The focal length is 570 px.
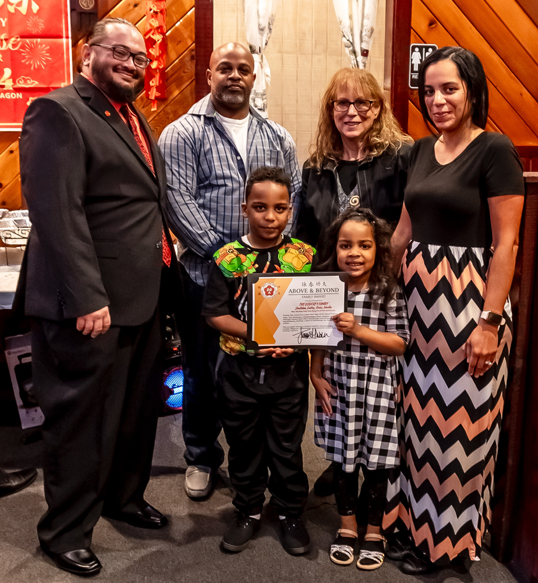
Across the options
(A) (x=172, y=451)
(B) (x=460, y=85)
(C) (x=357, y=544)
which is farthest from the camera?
(A) (x=172, y=451)

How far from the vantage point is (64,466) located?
5.77ft

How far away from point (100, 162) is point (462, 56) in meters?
1.06

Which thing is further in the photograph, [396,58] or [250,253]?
[396,58]

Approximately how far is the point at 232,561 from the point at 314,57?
11.3ft

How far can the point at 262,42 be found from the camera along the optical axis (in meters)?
3.80

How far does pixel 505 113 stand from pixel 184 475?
3584mm

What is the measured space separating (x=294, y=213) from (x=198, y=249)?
386mm

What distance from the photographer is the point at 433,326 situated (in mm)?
1661

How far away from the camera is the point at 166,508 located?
7.09 ft

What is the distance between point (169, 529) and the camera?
202 cm

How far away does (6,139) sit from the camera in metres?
3.71

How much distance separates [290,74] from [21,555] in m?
3.44

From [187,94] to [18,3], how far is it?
1.16m

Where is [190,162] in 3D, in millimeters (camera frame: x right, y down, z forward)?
(-293, -476, 2107)

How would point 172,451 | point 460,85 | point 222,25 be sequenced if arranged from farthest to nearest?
point 222,25, point 172,451, point 460,85

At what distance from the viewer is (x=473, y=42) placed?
13.8 feet

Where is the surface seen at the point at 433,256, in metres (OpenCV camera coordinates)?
(0.48, -0.10, 1.65)

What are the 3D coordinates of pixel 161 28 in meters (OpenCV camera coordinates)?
(-0.69, -1.68, 3.65)

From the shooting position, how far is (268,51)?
13.4ft

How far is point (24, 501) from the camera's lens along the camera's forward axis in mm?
2230

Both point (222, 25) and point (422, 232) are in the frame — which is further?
point (222, 25)
